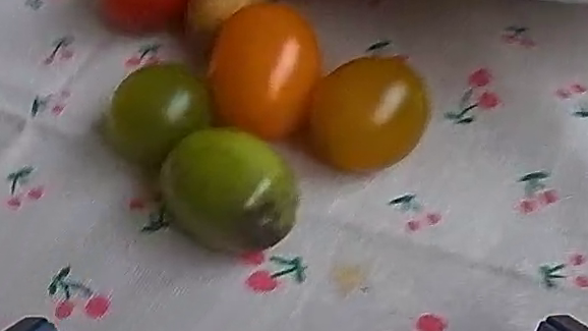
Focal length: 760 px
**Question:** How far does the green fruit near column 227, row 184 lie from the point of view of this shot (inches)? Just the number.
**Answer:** 6.7

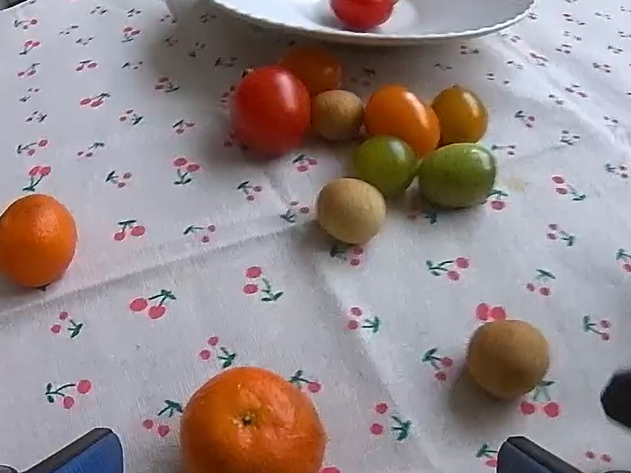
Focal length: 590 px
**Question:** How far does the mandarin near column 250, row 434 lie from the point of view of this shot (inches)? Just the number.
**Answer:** 6.1

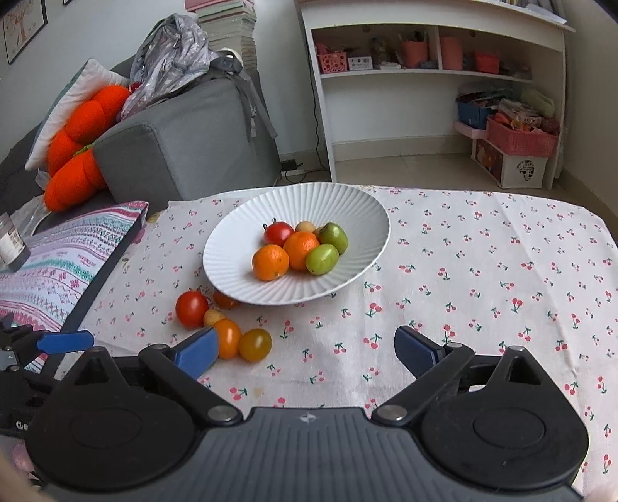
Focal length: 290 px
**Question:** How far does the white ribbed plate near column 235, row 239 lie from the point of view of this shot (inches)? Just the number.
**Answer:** 13.8

